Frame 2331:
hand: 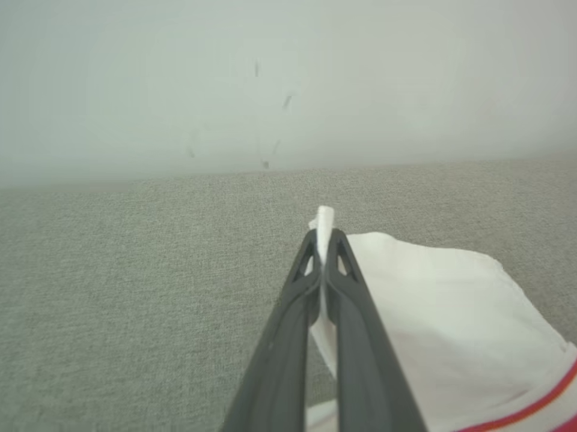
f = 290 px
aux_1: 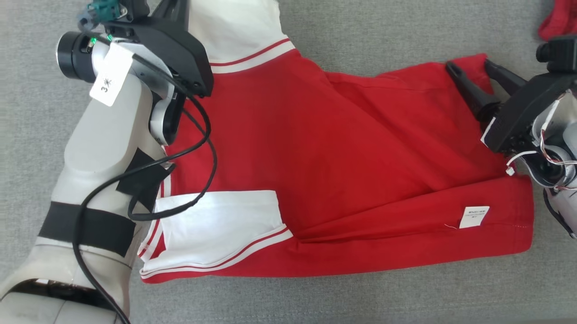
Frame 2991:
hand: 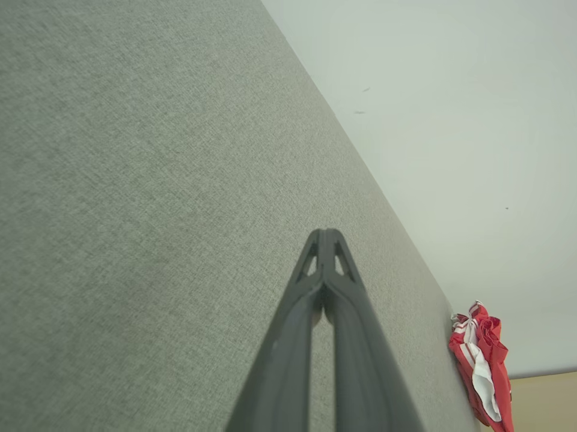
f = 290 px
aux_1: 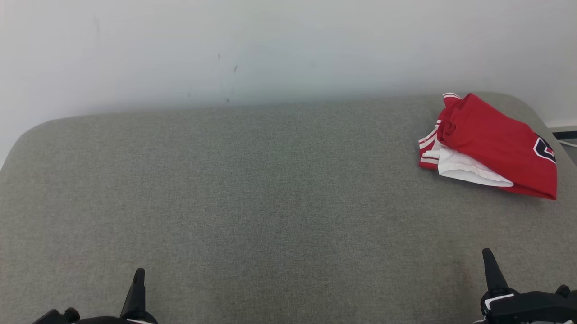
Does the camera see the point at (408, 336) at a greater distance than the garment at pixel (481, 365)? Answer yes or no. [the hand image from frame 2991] no
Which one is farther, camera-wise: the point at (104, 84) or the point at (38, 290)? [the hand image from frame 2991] the point at (104, 84)
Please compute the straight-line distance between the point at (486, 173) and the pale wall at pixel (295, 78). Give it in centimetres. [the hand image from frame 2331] around 21.6 cm
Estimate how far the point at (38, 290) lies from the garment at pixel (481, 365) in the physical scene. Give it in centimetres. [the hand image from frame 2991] around 57.8 cm
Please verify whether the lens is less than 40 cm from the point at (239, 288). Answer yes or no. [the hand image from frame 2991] yes
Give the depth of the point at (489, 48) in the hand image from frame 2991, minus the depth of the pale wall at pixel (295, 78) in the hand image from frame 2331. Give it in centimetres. 13.6 cm
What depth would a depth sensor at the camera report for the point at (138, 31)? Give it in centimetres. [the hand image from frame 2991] around 20.1 cm
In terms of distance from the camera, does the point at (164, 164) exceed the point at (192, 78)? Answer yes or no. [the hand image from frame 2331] yes
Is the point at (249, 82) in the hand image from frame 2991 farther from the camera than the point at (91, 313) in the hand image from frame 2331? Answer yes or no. yes
